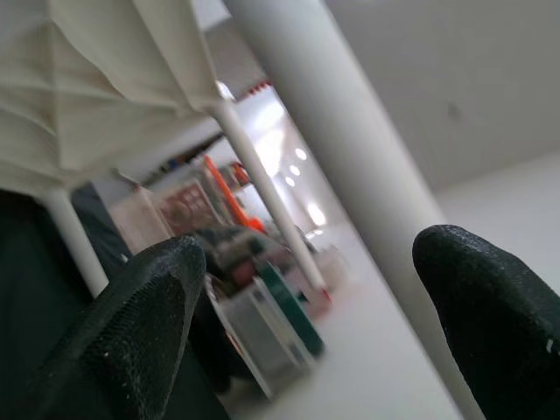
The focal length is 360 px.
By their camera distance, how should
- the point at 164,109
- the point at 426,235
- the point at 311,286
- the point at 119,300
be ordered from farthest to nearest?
the point at 311,286, the point at 164,109, the point at 426,235, the point at 119,300

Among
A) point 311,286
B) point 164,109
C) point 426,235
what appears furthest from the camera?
point 311,286

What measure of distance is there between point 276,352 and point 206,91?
670mm

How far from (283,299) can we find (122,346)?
35.71 inches

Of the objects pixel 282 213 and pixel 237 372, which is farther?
pixel 237 372

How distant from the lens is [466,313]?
76 mm

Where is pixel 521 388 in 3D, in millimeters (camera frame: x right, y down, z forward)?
(43, 32, 64)

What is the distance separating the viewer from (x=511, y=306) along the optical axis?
6.3cm

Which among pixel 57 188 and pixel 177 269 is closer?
pixel 177 269

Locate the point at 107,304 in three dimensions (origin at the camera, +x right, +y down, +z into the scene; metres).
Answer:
(-0.031, 0.018, 0.064)

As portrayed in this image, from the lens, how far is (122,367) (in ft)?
0.19

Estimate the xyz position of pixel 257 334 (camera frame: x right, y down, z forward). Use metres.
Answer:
(-0.059, 0.328, 0.914)

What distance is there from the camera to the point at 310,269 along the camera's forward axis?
0.68m

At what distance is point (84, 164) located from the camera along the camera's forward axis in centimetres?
51.3

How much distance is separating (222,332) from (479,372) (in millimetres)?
897

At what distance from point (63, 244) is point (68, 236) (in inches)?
0.74

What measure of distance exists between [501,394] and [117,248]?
34.63 inches

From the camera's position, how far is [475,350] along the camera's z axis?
0.07 meters

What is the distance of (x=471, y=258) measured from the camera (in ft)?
0.24

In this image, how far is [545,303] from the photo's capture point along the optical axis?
2.43 inches

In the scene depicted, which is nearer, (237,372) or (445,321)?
(445,321)

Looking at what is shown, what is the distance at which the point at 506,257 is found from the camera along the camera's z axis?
73mm

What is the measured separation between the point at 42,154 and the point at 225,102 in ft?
0.89
